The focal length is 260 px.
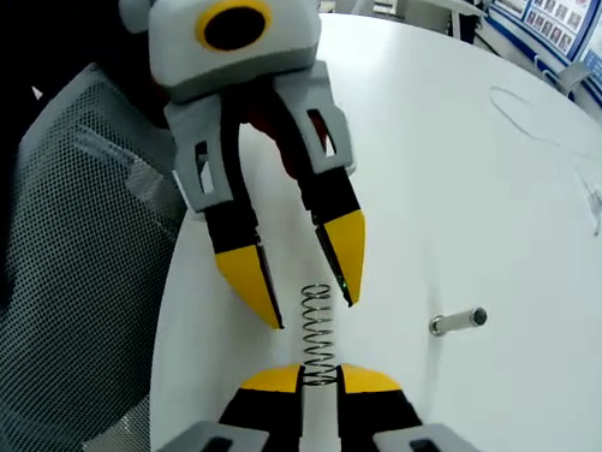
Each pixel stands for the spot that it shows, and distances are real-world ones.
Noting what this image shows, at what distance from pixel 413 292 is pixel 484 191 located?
0.149 metres

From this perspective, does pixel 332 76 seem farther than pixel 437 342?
Yes

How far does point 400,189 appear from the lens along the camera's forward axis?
22.3cm

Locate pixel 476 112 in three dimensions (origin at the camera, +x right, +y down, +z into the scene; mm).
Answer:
(258, -179, 287)

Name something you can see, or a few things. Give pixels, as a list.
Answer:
- spring [317,333]

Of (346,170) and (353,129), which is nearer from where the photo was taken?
(346,170)

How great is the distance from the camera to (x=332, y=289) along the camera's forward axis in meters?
0.185

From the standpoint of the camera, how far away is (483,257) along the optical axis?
18.8cm

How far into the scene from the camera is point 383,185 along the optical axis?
8.88 inches

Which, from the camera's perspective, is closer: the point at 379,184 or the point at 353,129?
the point at 379,184

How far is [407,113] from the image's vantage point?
0.904 ft

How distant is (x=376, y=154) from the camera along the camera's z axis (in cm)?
24.3

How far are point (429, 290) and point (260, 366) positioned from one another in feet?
0.471

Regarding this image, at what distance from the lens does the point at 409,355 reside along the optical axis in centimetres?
15.8

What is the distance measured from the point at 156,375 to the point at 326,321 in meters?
0.150

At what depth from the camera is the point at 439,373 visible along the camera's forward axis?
0.148m

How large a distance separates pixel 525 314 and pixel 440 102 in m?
0.294

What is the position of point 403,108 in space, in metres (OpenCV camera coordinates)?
(0.126, -0.153, 0.280)
